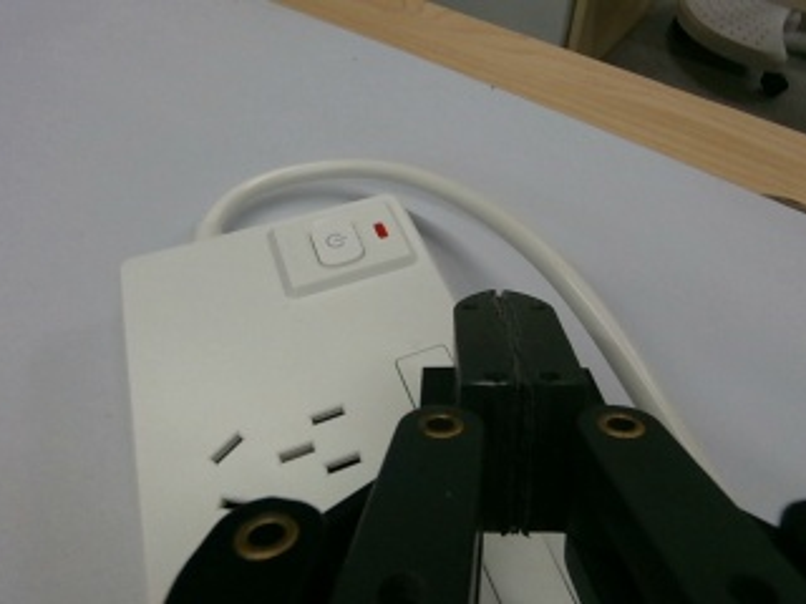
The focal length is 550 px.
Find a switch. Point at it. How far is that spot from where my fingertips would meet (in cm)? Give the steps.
Where the fingertips would meet: pixel (495, 333), depth ≈ 11.2 cm
Switch: pixel (336, 242), depth ≈ 16.0 cm
Ahead = object depth - fingertip depth = 16.0 - 11.2 = 4.8 cm
Right of the fingertips ≈ -4.3 cm
Down from the fingertips ≈ -2.4 cm
Total distance = √(ahead² + right² + down²) = √(4.8² + (-4.3)² + (-2.4)²) = 6.9 cm
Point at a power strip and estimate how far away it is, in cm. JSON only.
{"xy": [288, 315], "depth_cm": 14.6}
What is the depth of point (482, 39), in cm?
34.0
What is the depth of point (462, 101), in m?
0.26
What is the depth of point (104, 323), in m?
0.17
